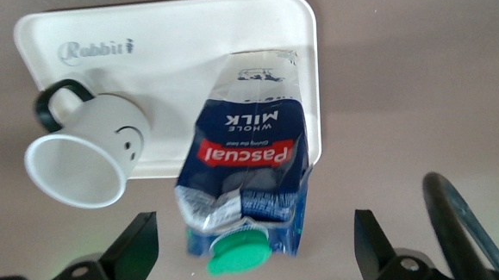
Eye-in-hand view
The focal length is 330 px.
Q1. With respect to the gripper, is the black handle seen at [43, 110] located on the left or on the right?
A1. left

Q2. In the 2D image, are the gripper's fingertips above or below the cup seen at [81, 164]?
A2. Below.

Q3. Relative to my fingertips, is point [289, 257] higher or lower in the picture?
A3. Lower.

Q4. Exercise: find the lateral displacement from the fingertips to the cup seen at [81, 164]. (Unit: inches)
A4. 8 to the left

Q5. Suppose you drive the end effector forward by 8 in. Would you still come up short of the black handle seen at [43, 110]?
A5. No.

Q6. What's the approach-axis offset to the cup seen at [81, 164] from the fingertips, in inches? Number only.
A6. 7

